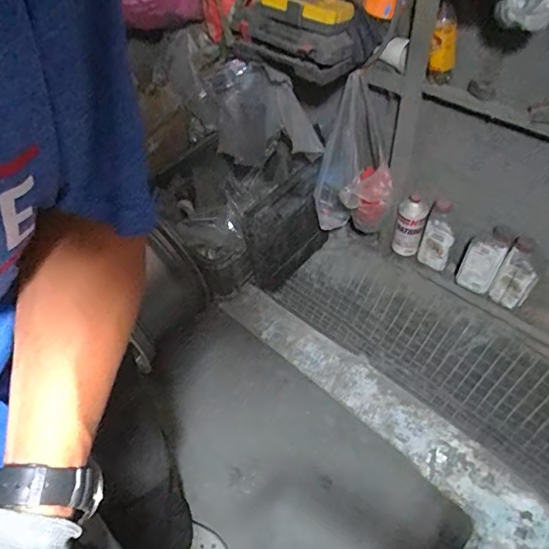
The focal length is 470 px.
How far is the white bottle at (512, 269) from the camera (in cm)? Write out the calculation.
Opposite edges: (533, 241), (500, 305)
Real span: about 19.0 cm
Span in the image = sqrt((533 - 500)^2 + (305 - 241)^2) = 72 px
Distance = focal length * real span / span in the image = 470 * 19.0 / 72 = 124.0 cm
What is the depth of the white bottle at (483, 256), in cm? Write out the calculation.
Opposite edges: (498, 226), (466, 290)
Real span: about 19.5 cm
Span in the image = sqrt((498 - 466)^2 + (290 - 226)^2) = 72 px
Distance = focal length * real span / span in the image = 470 * 19.5 / 72 = 127.3 cm
